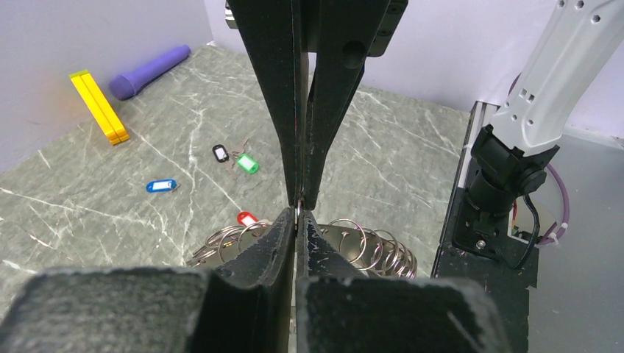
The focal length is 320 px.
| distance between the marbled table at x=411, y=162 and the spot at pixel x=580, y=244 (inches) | 11 |
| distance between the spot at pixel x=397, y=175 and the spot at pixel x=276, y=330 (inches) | 20 |
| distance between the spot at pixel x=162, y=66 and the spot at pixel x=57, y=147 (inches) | 11 |
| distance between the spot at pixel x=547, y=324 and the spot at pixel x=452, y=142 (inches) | 13 |
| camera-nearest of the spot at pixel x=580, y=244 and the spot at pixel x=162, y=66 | spot at pixel x=580, y=244 |
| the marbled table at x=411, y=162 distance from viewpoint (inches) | 22 |
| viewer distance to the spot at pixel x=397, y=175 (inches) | 22 |
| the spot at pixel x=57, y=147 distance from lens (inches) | 23 |
